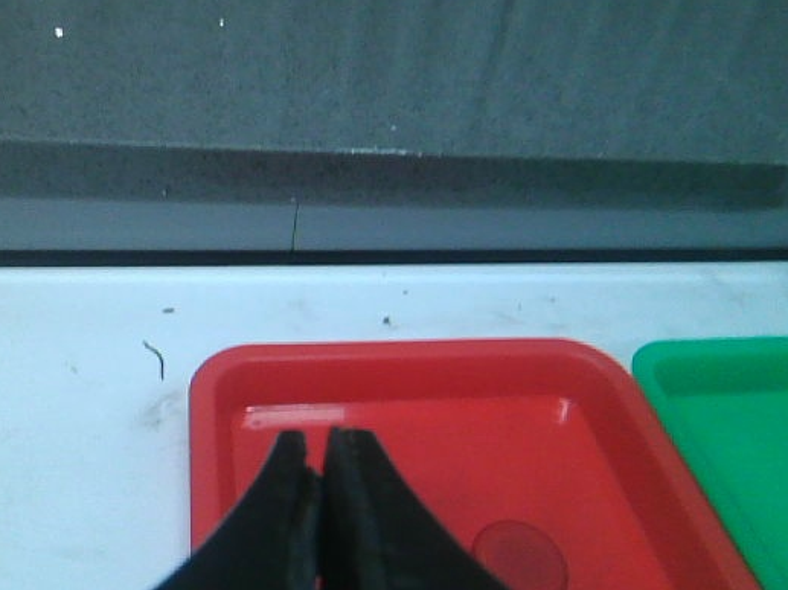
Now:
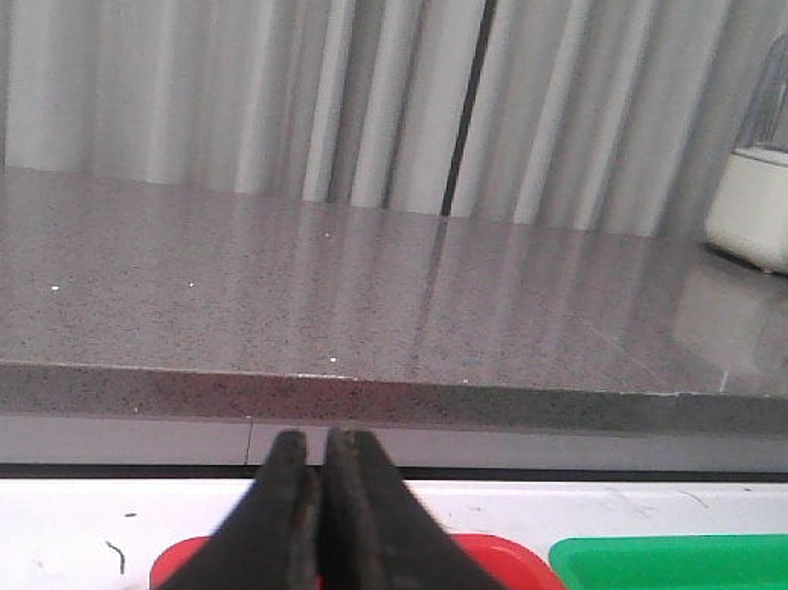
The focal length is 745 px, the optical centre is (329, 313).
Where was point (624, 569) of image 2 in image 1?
[718, 374]
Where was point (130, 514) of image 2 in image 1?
[167, 309]
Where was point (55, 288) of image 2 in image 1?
[59, 34]
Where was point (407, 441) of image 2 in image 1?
[479, 224]
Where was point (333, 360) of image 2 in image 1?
[392, 128]
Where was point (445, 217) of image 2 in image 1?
out of view
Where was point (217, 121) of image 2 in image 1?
out of view
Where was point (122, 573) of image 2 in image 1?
[162, 379]
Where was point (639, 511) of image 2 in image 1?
[737, 297]
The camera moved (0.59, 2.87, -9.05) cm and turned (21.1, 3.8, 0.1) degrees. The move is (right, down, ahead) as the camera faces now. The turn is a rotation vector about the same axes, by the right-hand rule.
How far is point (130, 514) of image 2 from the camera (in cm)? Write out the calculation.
Match in image 1: (167, 309)
Lens distortion: small
Without the rotation = (167, 309) rotated by (-21.1, -3.8, -0.1) degrees = (101, 599)
Parallax in y = 599 − 514 = 85 px
Pixels from centre = 599 − 313 = 286 px
Depth = (focal length × move down − pixels from centre × move ahead) / parallax = (745 × 2.87 − 286 × (-9.05)) / 85 = (2138.15 − (-2588.3)) / 85 = 4726.45 / 85 = 55.6 cm
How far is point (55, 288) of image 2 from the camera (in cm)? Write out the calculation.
Match in image 1: (59, 34)
Lens distortion: small
Without the rotation = (59, 34) rotated by (-21.1, -3.8, -0.1) degrees = (21, 318)
Parallax in x = 21 − 55 = -34 px
Pixels from centre = 21 − 329 = -308 px
Depth = (focal length × move right − pixels from centre × move ahead) / parallax = (745 × 0.59 − (-308) × (-9.05)) / (-34) = (439.55 − 2787.4) / (-34) = -2347.85 / (-34) = 69.1 cm
